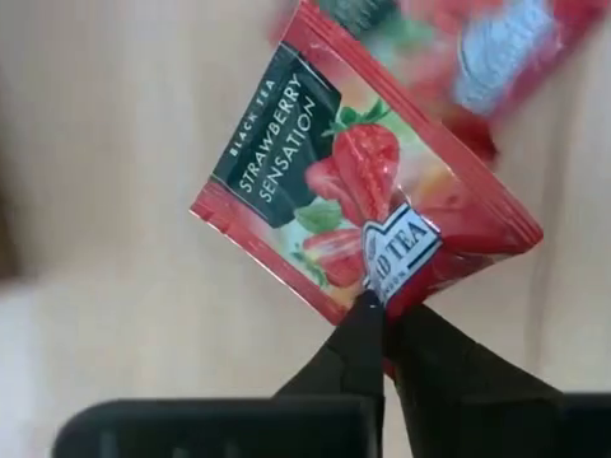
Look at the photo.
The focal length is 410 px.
Q1. Range to the red sachet located at (359, 202)? A rough figure will do.
A1. 104 mm

Q2. How far into the scene is the spot at (153, 130), counting from the camera? A rough figure will do.
A2. 144 mm

Q3. The red sachet located at (359, 202) and the spot at (197, 434): distance? A rough figure will do.
A3. 76 mm

Q4. Estimate depth: the spot at (369, 34). A rough figure will do.
A4. 109 mm

Q5. How much distance separates the camera from the spot at (321, 73)? A rough figure will do.
A5. 107 mm

